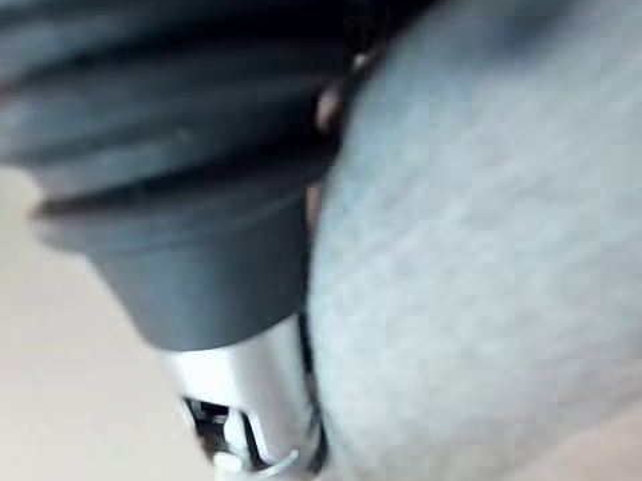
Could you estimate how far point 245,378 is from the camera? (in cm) 10.7 cm
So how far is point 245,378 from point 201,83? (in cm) 7.2 cm
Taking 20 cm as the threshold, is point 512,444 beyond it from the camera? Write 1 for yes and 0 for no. 0
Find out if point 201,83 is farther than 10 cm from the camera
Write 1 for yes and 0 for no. 0
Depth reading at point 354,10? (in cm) 8.1 cm
